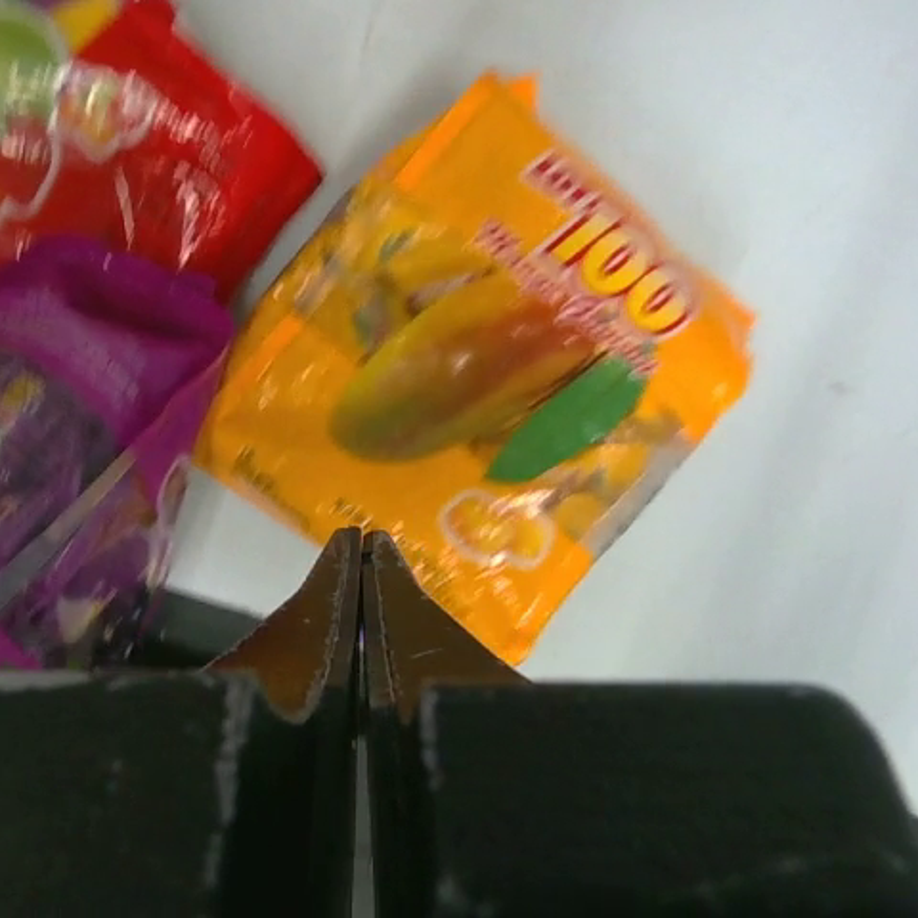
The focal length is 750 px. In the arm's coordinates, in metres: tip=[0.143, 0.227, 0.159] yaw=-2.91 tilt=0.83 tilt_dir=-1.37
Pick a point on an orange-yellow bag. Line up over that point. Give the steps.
Orange-yellow bag: pixel (480, 368)
Spot straight below the gripper: (353, 495)
Offset right in the image ≈ 0.040 m
Offset up in the image ≈ 0.039 m
Image right, in the arm's axes = (cos(yaw), sin(yaw)) = (cos(-2.91), sin(-2.91)) = (-0.973, -0.230)
Image up, in the arm's axes = (-sin(yaw), cos(yaw)) = (0.230, -0.973)
Move = offset right · image right + offset up · image up = 0.040 · (-0.973, -0.230) + 0.039 · (0.230, -0.973) = (-0.030, -0.047) m
New position = tip + move = (0.143, 0.227) + (-0.030, -0.047) = (0.113, 0.180) m
Length of the move = √((-0.030)² + (-0.047)²) = 0.056 m
Lined up to begin with (within 0.02 m)? 0.056 ≥ 0.02, so no
